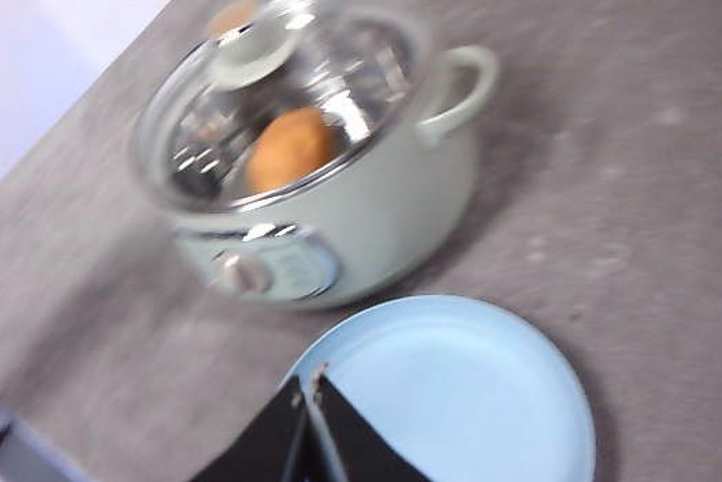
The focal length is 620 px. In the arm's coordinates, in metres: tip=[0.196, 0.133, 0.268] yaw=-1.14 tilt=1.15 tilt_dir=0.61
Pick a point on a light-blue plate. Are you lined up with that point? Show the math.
Light-blue plate: at (458, 382)
Spot straight below the gripper: below the picture
Error right in the picture ≈ 0.012 m
Error up in the picture ≈ 0.150 m
Picture right, in the arm's axes = (cos(yaw), sin(yaw)) = (cos(-1.14), sin(-1.14)) = (0.418, -0.909)
Picture up, in the arm's axes = (-sin(yaw), cos(yaw)) = (0.909, 0.418)
Move = error right * picture right + error up * picture up = 0.012 * (0.418, -0.909) + 0.150 * (0.909, 0.418) = (0.141, 0.052) m
Goal = tip + move = (0.196, 0.133) + (0.141, 0.052) = (0.337, 0.185) m
Length of the move = sqrt(0.141^2 + 0.052^2) = 0.150 m
Lined up (within 0.02 m)? 0.150 >= 0.02, so no
